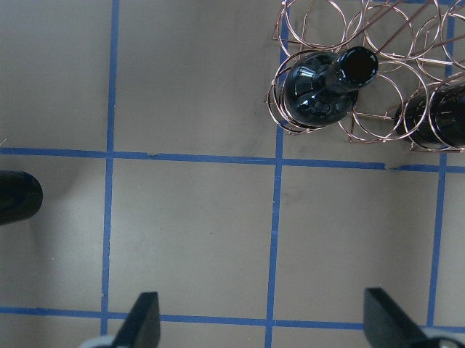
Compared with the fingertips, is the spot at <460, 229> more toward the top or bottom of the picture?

top

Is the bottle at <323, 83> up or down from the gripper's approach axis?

up

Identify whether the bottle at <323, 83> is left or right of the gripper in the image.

right

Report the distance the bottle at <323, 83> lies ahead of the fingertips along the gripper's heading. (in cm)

14.0 centimeters

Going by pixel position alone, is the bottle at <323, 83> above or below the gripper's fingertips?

above

